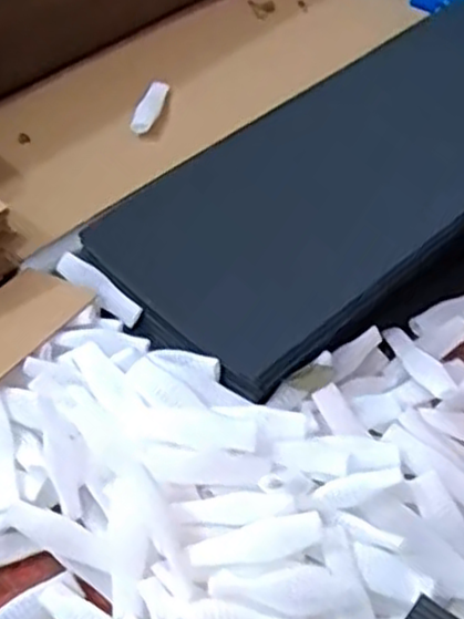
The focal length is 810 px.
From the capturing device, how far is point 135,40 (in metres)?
0.928

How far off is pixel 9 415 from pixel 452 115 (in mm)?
569

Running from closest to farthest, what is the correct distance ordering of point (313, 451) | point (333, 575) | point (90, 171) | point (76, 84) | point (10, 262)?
point (333, 575)
point (313, 451)
point (10, 262)
point (90, 171)
point (76, 84)

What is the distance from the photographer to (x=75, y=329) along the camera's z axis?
2.097 feet

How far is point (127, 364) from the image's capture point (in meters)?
0.597

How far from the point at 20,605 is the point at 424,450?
12.08 inches

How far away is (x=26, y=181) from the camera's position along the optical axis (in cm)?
77.8

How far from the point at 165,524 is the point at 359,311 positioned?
9.24 inches

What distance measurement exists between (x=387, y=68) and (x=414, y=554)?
0.549m

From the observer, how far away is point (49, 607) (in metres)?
0.539

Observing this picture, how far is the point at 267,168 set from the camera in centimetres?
84.6

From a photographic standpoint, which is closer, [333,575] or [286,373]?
[333,575]

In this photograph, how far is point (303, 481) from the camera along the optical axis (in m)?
0.561

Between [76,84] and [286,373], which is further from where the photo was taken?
[76,84]

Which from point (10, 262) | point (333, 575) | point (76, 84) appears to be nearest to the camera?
point (333, 575)

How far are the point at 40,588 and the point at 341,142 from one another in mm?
547

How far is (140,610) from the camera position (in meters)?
0.504

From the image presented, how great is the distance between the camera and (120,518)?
53.9cm

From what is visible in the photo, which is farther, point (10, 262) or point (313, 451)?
point (10, 262)

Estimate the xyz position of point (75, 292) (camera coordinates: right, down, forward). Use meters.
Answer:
(-0.129, -0.013, 0.664)

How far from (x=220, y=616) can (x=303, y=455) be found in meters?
0.129

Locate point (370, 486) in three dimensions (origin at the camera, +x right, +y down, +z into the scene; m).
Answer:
(0.094, 0.121, 0.552)

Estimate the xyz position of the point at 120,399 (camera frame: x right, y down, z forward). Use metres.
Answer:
(-0.081, 0.065, 0.579)
